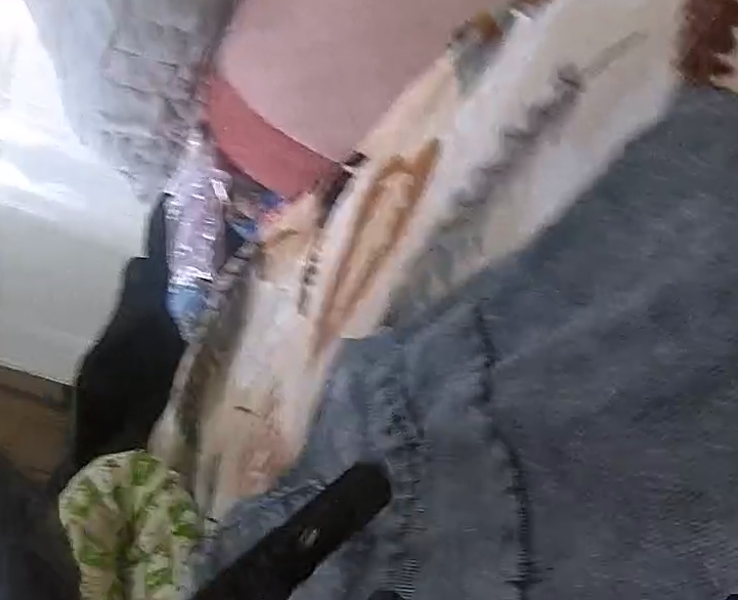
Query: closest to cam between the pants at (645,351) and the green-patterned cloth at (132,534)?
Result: pants
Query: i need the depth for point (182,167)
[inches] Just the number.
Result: 25.5
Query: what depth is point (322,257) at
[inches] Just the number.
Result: 20.5
